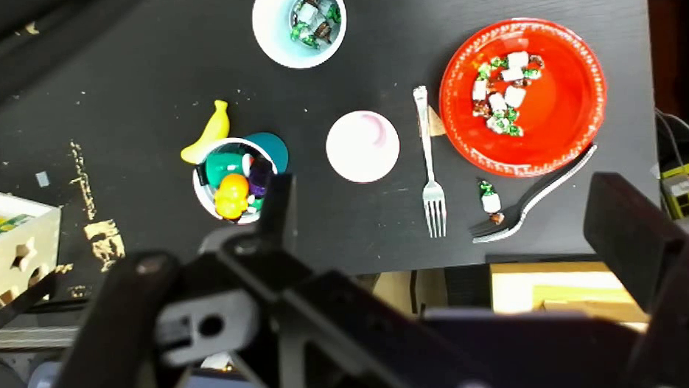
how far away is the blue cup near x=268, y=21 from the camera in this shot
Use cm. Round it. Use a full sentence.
The distance between the lens and the blue cup near x=268, y=21 is 59 centimeters.
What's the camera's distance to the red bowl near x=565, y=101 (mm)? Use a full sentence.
The range from the camera to the red bowl near x=565, y=101 is 630 millimeters.
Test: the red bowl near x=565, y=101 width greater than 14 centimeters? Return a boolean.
True
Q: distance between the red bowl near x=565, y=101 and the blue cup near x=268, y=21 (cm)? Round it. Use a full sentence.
The direct distance between the red bowl near x=565, y=101 and the blue cup near x=268, y=21 works out to 35 centimeters.
